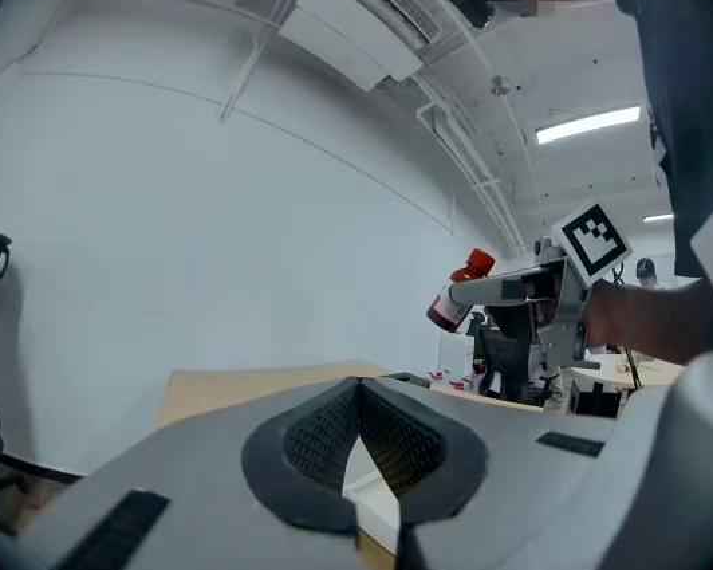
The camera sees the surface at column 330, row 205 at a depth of 1.21 m.
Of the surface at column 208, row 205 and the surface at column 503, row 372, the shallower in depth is the surface at column 208, row 205.
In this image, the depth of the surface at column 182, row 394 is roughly 0.47 m.
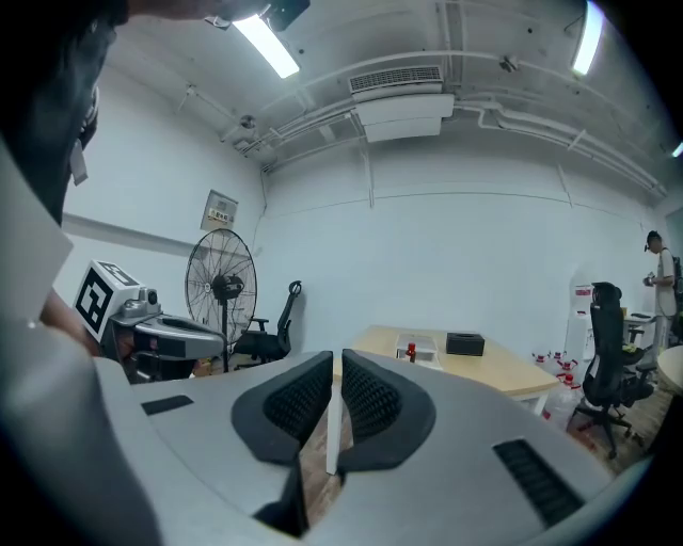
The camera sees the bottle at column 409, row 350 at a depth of 0.61 m.
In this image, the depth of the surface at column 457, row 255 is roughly 1.32 m.
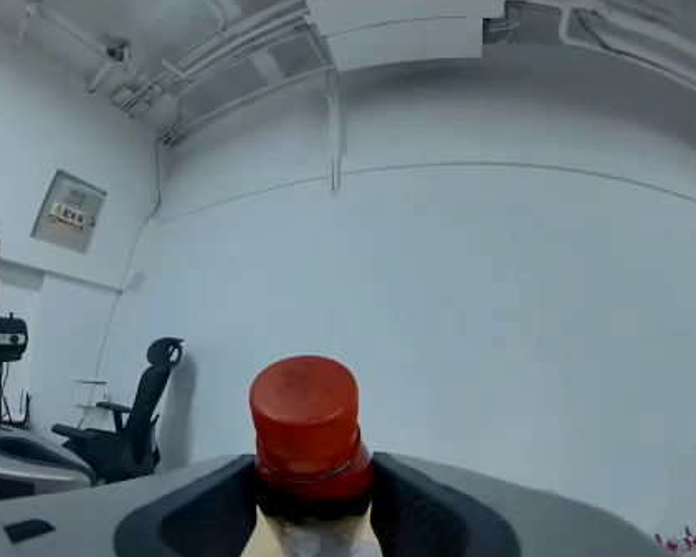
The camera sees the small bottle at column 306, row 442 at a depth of 0.05 m.
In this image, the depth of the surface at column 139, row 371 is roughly 1.38 m.
